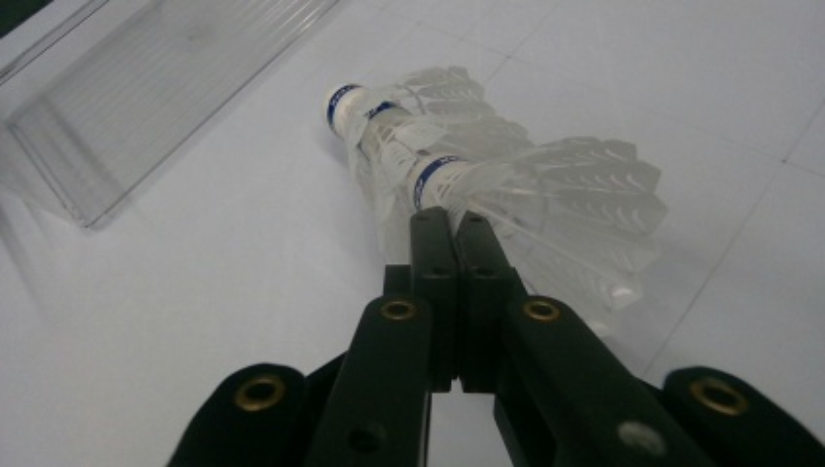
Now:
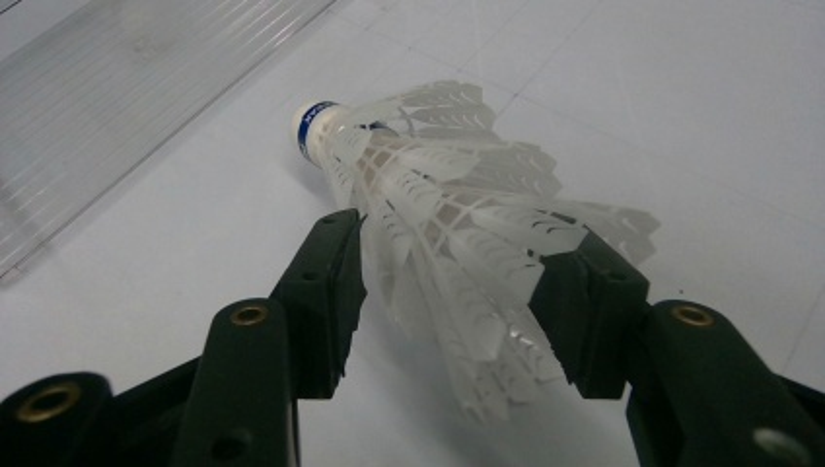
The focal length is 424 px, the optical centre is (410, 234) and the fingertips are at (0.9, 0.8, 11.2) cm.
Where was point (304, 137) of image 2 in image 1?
[331, 116]
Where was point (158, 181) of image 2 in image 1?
[212, 143]
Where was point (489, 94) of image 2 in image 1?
[486, 59]
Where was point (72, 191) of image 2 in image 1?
[145, 154]
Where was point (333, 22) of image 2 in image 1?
[353, 5]
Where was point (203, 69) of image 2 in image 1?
[245, 51]
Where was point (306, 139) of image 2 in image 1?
[333, 118]
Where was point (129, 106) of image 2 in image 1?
[186, 84]
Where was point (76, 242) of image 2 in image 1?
[150, 193]
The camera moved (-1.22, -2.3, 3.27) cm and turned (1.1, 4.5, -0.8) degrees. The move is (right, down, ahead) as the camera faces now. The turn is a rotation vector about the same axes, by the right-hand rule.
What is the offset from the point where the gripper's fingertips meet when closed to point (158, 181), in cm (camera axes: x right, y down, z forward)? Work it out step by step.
Match in image 1: (212, 143)
Lens distortion: small
With the camera's turn undone = (212, 143) rotated by (-1.1, -4.5, 0.8) degrees = (172, 145)
Shift in y = 145 - 181 = -36 px
Pixels from centre = 145 - 234 = -89 px
Depth = (focal length × move down - pixels from centre × move ahead) / shift = (424 × (-2.3) - (-89) × 3.27) / (-36) = (-975.2 - (-291.03)) / (-36) = -684.17 / (-36) = 19.0 cm
Right of the camera = (x - centre x) × depth / focal length = (158 - 410) × 19.0 / 424 = -11.3 cm
Down from the camera = (y - centre y) × depth / focal length = (181 - 234) × 19.0 / 424 = -2.4 cm
From the fingertips = (right, down, depth) - fingertips = (-11.3, -2.4, 19.0) - (0.9, 0.8, 11.2) = (-12.2, -3.2, 7.8) cm
Between the fingers? no
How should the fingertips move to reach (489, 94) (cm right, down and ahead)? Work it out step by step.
Match in image 1: (486, 59)
Lens distortion: small
With the camera's turn undone = (486, 59) rotated by (-1.1, -4.5, 0.8) degrees = (454, 71)
Shift in x = 454 - 489 = -35 px
Pixels from centre = 454 - 410 = 44 px
Depth = (focal length × move right - pixels from centre × move ahead) / shift = (424 × (-1.22) - 44 × 3.27) / (-35) = (-517.28 - 143.88) / (-35) = -661.16 / (-35) = 18.9 cm
Right of the camera = (x - centre x) × depth / focal length = (489 - 410) × 18.9 / 424 = 3.5 cm
Down from the camera = (y - centre y) × depth / focal length = (94 - 234) × 18.9 / 424 = -6.2 cm
From the fingertips = (right, down, depth) - fingertips = (3.5, -6.2, 18.9) - (0.9, 0.8, 11.2) = (2.6, -7.0, 7.7) cm
Between the fingers? no
